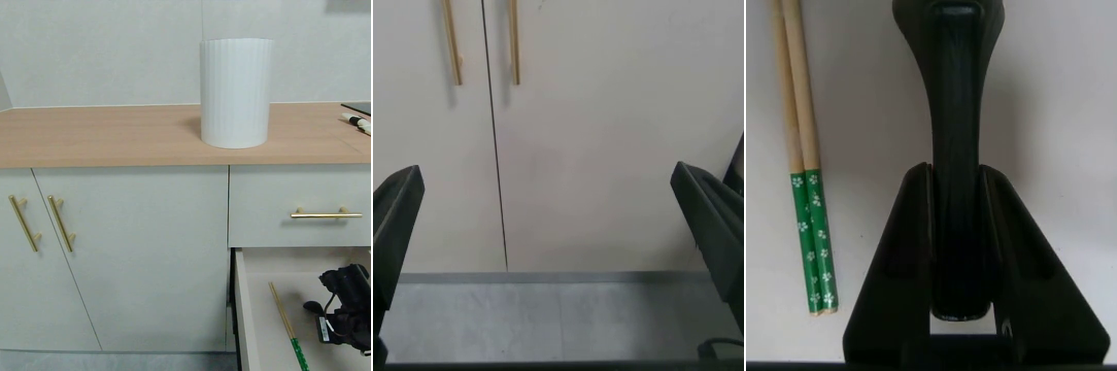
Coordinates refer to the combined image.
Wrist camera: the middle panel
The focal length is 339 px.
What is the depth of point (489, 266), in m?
0.77
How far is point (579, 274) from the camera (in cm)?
87.9
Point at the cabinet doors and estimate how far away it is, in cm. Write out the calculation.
Pixel: (609, 154)
Edges: (497, 135), (740, 135)
Span in the image = 740 - 497 = 243 px
Physical span ~ 40.0 cm
Depth = focal length * physical span / span in the image = 339 * 40.0 / 243 = 55.8 cm
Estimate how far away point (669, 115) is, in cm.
52.9
